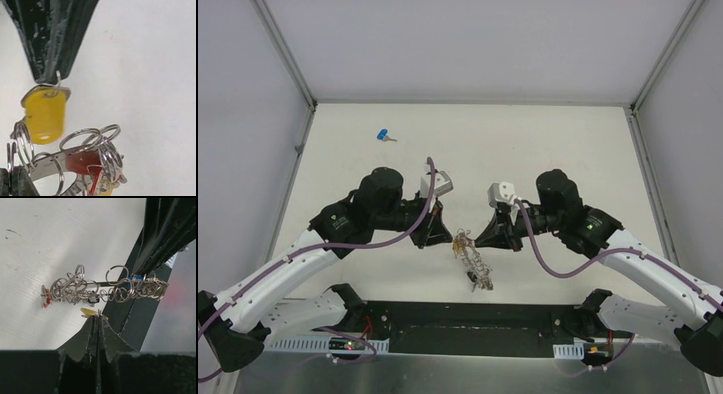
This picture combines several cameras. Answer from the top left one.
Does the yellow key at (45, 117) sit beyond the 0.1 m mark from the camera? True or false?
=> True
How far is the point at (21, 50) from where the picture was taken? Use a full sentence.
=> The distance from the camera to the point at (21, 50) is 0.446 m.
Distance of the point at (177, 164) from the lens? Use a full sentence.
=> From the lens, the point at (177, 164) is about 0.388 m away.
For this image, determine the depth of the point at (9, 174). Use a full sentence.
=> The estimated depth of the point at (9, 174) from the camera is 0.131 m.
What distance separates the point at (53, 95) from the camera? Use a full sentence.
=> Looking through the camera, the point at (53, 95) is about 0.178 m away.
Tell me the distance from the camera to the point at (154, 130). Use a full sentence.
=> Along the camera's viewing axis, the point at (154, 130) is 0.405 m out.
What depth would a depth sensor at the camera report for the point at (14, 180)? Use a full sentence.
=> From the lens, the point at (14, 180) is about 0.123 m away.
